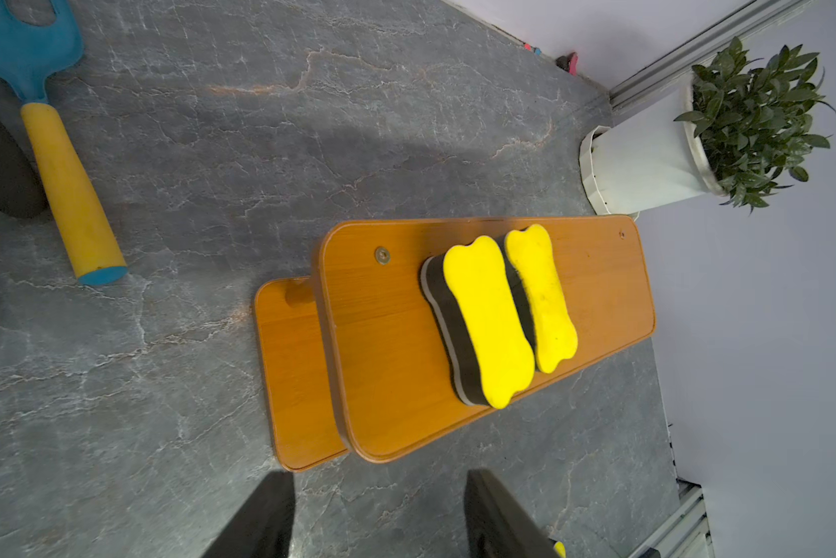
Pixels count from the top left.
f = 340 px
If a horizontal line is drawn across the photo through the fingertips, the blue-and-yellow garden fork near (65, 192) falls above it.
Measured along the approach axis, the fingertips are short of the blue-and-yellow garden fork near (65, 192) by 0.136 metres.
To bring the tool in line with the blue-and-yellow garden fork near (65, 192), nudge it left.
